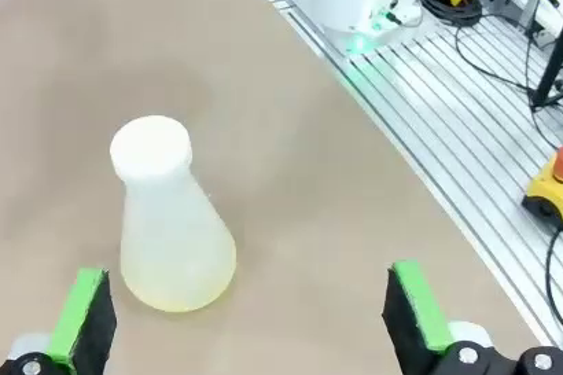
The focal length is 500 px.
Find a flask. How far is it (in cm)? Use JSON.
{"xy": [172, 235], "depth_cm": 34.4}
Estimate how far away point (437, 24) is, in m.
0.925
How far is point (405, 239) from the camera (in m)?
0.456
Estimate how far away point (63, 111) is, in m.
0.573
